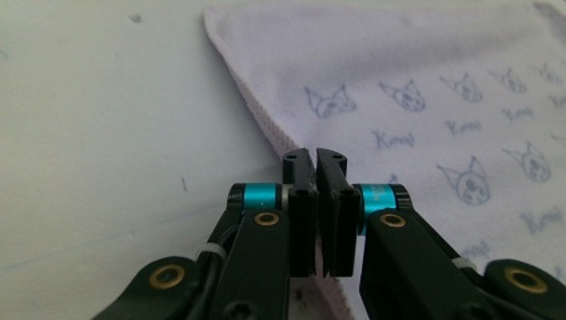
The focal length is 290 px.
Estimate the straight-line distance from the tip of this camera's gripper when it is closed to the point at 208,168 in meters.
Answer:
0.040

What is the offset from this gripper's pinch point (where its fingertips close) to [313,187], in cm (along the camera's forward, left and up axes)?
(-3.0, 0.1, 0.0)

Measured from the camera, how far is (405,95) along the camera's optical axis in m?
0.177

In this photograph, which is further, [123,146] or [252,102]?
[252,102]

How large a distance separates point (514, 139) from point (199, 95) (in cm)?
19.1

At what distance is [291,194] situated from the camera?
3.11 inches

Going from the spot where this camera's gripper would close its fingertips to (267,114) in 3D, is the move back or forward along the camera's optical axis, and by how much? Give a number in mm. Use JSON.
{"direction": "forward", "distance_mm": 20}

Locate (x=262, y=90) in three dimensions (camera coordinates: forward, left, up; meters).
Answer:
(0.147, 0.011, 0.036)

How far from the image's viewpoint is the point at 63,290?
8.5 centimetres

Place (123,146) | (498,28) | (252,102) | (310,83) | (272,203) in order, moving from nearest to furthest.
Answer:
(272,203) < (123,146) < (252,102) < (310,83) < (498,28)

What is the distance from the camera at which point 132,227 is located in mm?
99

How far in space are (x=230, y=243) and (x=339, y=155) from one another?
0.046 meters

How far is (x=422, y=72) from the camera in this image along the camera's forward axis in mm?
195

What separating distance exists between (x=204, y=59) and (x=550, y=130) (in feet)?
0.758

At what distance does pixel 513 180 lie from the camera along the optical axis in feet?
0.524

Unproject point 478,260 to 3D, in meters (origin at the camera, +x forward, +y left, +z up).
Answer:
(0.125, -0.085, -0.044)

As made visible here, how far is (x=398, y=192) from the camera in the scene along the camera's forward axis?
8.2cm

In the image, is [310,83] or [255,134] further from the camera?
[310,83]

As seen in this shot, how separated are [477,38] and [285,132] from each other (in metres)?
0.229

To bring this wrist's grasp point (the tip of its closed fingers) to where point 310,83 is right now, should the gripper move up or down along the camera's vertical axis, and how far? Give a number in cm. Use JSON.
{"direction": "up", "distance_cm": 5.0}

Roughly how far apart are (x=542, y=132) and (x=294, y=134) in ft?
0.602

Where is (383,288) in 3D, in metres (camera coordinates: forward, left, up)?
(0.066, -0.023, -0.030)

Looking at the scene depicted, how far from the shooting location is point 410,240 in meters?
0.064

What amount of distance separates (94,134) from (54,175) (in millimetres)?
21

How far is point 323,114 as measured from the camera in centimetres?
15.1

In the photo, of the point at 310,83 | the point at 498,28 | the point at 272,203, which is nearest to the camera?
the point at 272,203

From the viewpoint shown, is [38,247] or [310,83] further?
[310,83]
